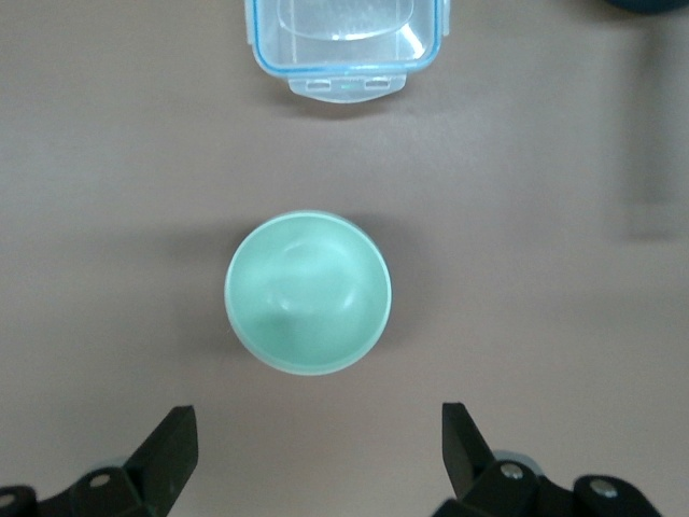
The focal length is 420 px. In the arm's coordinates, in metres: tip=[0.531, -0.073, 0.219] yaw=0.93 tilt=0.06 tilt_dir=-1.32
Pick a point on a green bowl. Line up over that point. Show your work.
Green bowl: pixel (309, 291)
Going straight down, the gripper lands at: (341, 289)
Gap right in the picture ≈ -0.029 m
Gap up in the picture ≈ -0.002 m
Picture right, in the arm's axes = (cos(yaw), sin(yaw)) = (cos(0.93), sin(0.93)) = (0.598, 0.802)
Picture up, in the arm's axes = (-sin(yaw), cos(yaw)) = (-0.802, 0.598)
Move = gap right × picture right + gap up × picture up = -0.029 × (0.598, 0.802) + (-0.002) × (-0.802, 0.598) = (-0.016, -0.024) m
New position = tip + move = (0.531, -0.073) + (-0.016, -0.024) = (0.515, -0.097) m
Distance to move = √((-0.016)² + (-0.024)²) = 0.029 m
Lined up to begin with (within 0.02 m)? 0.029 ≥ 0.02, so no
